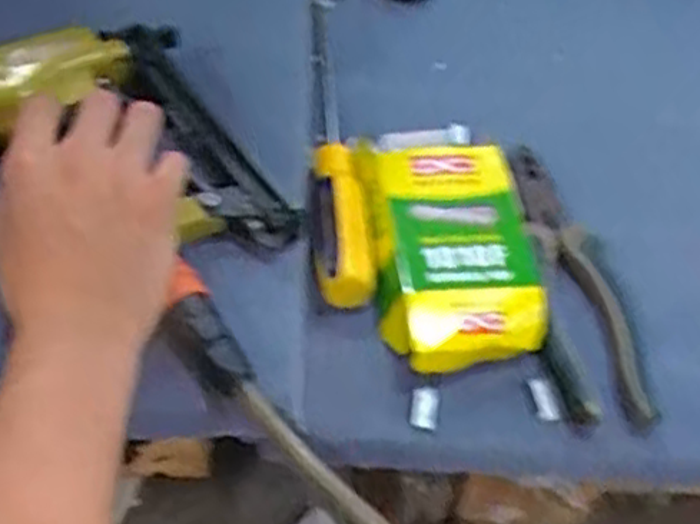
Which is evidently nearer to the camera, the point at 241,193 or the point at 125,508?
the point at 241,193

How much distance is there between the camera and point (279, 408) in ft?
1.412

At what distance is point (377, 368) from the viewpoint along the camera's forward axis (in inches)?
18.20

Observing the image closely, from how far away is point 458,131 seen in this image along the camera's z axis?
0.596 m

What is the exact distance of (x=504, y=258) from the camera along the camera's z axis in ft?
1.615

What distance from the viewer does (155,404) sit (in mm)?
422

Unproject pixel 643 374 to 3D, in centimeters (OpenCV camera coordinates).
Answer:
(15.3, 5.9, 46.6)

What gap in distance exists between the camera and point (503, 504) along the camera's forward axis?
56.5cm

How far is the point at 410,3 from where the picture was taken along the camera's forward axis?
73.0 centimetres

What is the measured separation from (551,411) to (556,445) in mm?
19

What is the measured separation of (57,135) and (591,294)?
12.11 inches

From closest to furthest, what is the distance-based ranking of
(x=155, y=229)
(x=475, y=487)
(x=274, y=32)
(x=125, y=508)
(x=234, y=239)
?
(x=155, y=229) → (x=234, y=239) → (x=475, y=487) → (x=274, y=32) → (x=125, y=508)

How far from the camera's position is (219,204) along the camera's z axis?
1.589 feet

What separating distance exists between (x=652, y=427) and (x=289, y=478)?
32.55 inches

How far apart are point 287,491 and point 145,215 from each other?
0.854 meters

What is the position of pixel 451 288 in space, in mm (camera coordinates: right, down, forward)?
(54, 14, 470)

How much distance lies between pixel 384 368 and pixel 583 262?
0.144 m

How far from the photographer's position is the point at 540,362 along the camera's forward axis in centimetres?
47.2

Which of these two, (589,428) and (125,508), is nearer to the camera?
(589,428)

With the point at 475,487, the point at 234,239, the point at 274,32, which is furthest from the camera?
the point at 274,32

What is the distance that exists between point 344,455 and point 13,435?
0.574 ft

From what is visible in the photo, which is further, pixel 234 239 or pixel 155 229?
pixel 234 239

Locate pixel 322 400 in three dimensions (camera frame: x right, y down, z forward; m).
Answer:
(-0.014, 0.071, 0.455)
